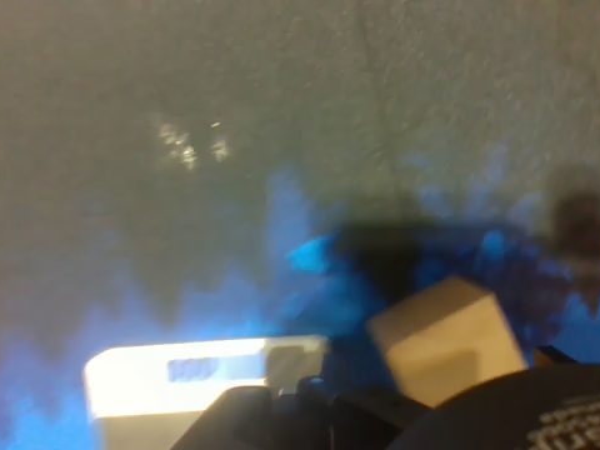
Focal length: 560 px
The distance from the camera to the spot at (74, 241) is 26.0 cm.
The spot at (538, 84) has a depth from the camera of 26.4 cm.
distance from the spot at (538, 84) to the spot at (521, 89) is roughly 0.8 cm
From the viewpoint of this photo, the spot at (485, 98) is 26.3 cm away.
